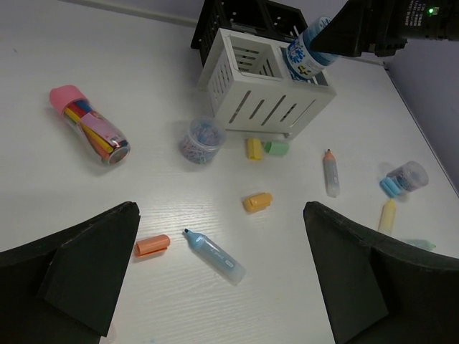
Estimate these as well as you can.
the blue pen located at (199, 243) tip-to-tip length (centimeters) = 10
